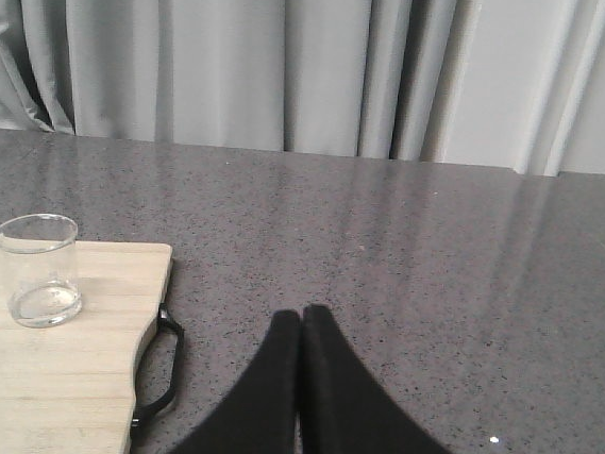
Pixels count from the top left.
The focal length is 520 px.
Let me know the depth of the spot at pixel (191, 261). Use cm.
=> 47.3 cm.
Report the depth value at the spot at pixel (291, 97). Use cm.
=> 75.1 cm.
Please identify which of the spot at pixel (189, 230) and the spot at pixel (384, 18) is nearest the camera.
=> The spot at pixel (189, 230).
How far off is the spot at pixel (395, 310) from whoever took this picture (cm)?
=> 43.6 cm.
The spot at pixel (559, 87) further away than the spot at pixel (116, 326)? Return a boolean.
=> True
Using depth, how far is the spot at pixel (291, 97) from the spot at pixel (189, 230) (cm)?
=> 31.3 cm.
